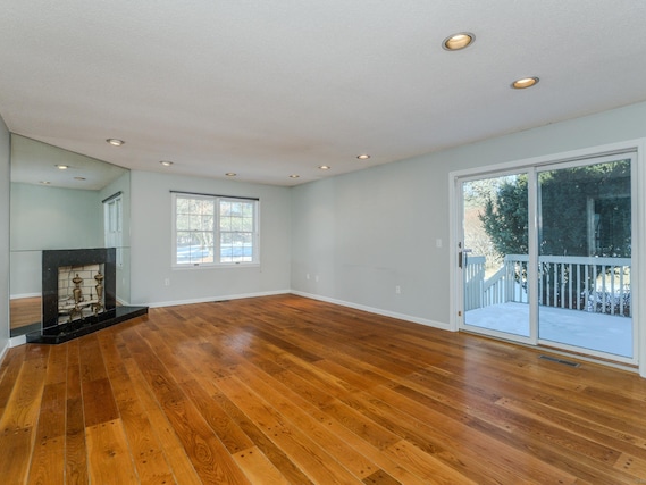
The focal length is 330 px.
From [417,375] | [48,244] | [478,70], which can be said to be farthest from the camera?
[48,244]

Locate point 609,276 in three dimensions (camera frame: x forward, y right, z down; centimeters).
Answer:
(320, 281, 33)

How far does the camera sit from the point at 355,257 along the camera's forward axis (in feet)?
18.9

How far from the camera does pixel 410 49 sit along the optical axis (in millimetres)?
2087

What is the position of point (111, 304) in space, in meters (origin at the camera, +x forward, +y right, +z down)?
(5.05, -3.28, 0.97)

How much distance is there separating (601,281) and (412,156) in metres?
2.66

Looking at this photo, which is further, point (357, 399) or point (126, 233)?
point (126, 233)

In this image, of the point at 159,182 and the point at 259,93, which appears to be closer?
the point at 259,93

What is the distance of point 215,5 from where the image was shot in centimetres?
169

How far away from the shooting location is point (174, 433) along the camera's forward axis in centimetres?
203

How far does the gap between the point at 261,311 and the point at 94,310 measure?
7.92ft

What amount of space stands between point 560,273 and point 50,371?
516cm

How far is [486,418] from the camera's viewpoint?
2204mm

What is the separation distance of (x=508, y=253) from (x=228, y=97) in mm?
3530

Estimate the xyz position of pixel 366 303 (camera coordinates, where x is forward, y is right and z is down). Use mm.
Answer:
(5564, 736, 1045)

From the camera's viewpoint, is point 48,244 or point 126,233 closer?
point 48,244

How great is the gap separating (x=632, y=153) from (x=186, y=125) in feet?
14.3

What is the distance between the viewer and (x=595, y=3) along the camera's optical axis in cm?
170

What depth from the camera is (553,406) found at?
237cm

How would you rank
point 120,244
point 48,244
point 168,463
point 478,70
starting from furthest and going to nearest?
point 120,244
point 48,244
point 478,70
point 168,463

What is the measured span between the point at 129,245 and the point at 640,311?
264 inches

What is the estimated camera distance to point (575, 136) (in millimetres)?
3280

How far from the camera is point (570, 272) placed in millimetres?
3441
